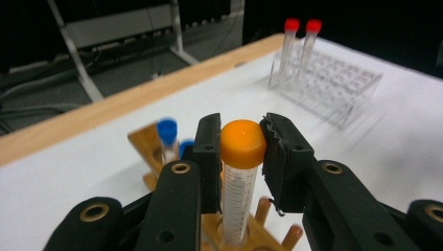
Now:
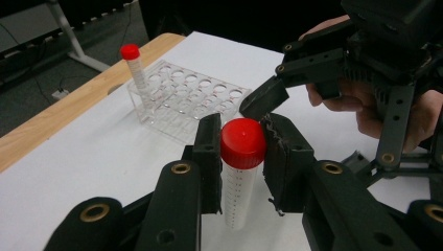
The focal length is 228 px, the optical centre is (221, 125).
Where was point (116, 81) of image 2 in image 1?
[242, 58]
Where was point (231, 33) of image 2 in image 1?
hidden
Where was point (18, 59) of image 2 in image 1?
[132, 44]
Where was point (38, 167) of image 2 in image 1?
[192, 99]
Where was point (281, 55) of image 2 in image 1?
[396, 67]
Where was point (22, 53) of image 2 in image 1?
[136, 41]
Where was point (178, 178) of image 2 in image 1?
on the gripper
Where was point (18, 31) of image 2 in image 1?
[143, 22]
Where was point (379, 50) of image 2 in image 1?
out of view
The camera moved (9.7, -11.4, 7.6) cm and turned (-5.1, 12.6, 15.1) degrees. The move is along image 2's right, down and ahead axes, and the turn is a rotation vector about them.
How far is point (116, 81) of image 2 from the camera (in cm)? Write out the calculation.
Same point in image 1: (242, 58)
Lens distortion: small
With the camera's turn undone = (242, 58) rotated by (5.1, -12.6, -15.1) degrees = (170, 38)
Parallax in x = 170 - 116 = 54 px
Pixels from centre = 170 - 221 = -51 px
Depth = (focal length * move right - pixels from centre * move ahead) / parallax = (228 * 9.7 - (-51) * 7.6) / 54 = (2211.6 - (-387.6)) / 54 = 2599.2 / 54 = 48.1 cm
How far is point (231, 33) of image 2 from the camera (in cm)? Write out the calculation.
Same point in image 1: hidden, so can't triangulate
Depth: about 120.0 cm
